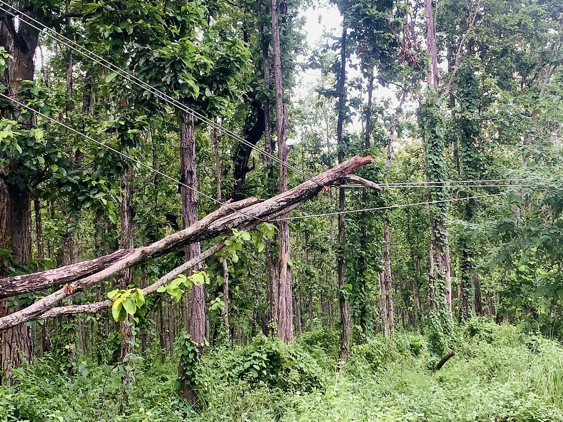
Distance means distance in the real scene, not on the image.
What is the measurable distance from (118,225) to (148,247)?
10613 millimetres

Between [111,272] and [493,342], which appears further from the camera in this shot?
[493,342]

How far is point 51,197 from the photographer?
578 cm

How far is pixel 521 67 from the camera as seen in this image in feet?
52.1

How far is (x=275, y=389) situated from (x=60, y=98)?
6.65m

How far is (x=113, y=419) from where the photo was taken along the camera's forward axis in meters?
5.34

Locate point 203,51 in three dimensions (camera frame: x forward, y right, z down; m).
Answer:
(5.74, -1.06, -2.16)

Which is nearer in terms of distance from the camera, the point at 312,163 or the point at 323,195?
the point at 312,163

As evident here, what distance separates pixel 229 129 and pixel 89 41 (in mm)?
4746

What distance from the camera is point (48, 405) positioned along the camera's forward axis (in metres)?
5.42

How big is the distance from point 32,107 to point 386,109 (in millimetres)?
10421

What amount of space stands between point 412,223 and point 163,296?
43.1 ft

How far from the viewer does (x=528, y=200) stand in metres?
9.02

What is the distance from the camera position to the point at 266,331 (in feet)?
48.5

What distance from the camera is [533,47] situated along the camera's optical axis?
50.8 ft

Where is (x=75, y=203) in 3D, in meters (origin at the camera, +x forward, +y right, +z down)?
(5.39, -2.67, -0.09)

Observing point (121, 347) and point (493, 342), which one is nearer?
point (121, 347)

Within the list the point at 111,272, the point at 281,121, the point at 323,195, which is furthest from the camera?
the point at 323,195

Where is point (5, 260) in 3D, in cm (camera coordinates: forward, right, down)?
(586, -391, 70)

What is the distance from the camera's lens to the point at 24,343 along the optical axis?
6.32 meters

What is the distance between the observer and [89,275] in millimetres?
3431

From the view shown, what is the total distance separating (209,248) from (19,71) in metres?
4.95

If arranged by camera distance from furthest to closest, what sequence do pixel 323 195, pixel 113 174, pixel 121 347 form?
1. pixel 323 195
2. pixel 121 347
3. pixel 113 174
